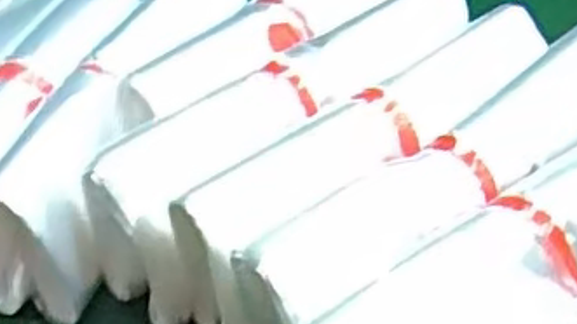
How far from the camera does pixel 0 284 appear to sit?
1.298ft

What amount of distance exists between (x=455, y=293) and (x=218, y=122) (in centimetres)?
13.1

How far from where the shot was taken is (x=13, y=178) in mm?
376

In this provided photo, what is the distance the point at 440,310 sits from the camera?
335 millimetres

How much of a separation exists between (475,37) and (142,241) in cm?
18.3

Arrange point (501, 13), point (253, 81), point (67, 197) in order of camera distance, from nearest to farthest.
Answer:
point (67, 197)
point (253, 81)
point (501, 13)

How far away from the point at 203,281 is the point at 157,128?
63 millimetres

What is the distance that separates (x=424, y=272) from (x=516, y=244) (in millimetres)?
35

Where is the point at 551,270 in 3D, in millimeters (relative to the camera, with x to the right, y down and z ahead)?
(88, 37, 356)

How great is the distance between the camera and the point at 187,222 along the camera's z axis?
36.7 centimetres

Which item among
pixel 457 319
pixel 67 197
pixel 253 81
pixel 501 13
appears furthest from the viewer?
pixel 501 13

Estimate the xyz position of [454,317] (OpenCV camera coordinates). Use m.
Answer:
(0.053, 0.050, 0.335)

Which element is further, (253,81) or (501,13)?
(501,13)

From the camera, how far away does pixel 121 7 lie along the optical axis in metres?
0.482

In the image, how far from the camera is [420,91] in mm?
441

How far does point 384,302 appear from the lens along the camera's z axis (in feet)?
1.089

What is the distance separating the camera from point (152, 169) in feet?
1.333

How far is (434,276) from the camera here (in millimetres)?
342

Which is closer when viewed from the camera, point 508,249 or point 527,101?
point 508,249

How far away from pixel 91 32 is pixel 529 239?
0.741 feet

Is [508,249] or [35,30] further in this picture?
[35,30]

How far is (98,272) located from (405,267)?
13.0 cm

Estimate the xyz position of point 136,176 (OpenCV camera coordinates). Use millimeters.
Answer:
(-59, 6, 402)
